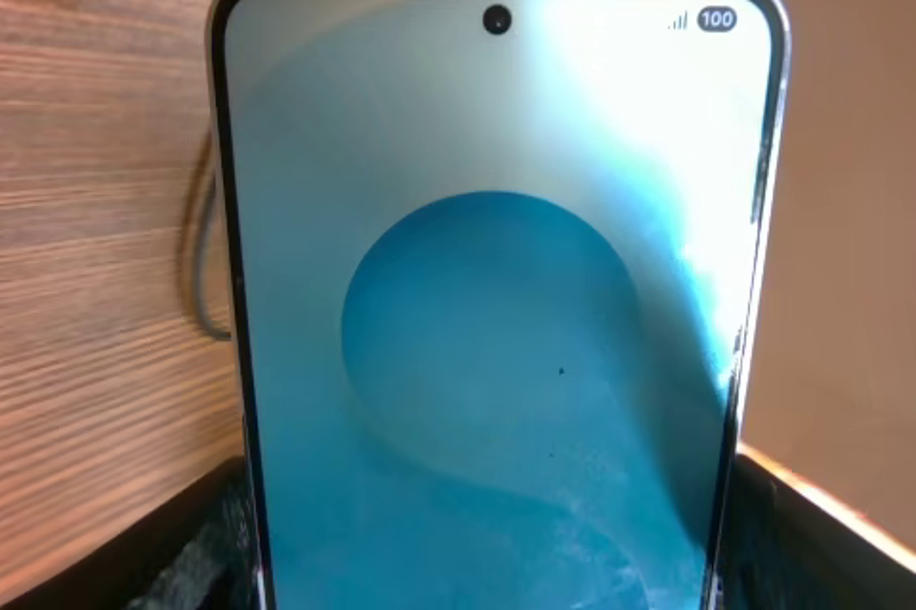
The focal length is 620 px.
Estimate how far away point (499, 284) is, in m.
0.081
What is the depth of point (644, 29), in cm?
7.2
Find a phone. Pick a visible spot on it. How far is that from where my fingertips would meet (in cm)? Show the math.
Where the fingertips would meet: pixel (481, 486), depth ≈ 9.5 cm
Phone: pixel (497, 130), depth ≈ 7.6 cm
Ahead = object depth - fingertip depth = 7.6 - 9.5 = -1.9 cm
Right of the fingertips ≈ 0.2 cm
Down from the fingertips ≈ -5.1 cm
Distance = √(ahead² + right² + down²) = √((-1.9)² + 0.2² + (-5.1)²) = 5.4 cm
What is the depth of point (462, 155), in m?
0.076
